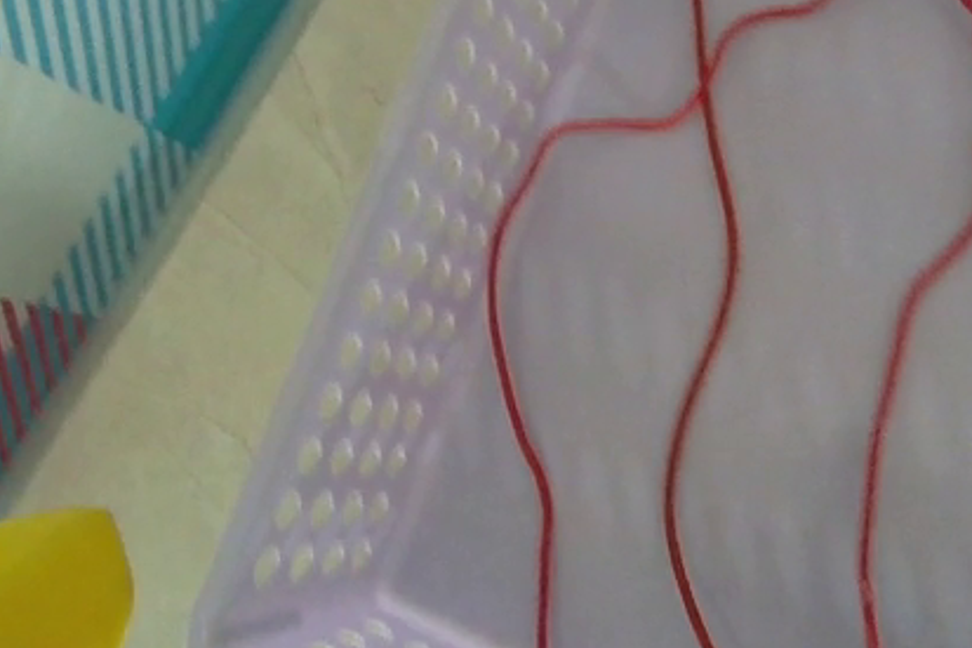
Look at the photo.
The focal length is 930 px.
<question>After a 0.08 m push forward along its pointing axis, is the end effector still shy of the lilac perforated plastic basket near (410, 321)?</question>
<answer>yes</answer>
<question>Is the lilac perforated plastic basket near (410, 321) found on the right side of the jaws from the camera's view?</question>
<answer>no</answer>
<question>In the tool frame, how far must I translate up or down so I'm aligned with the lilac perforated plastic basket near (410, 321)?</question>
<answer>down by 0.078 m</answer>
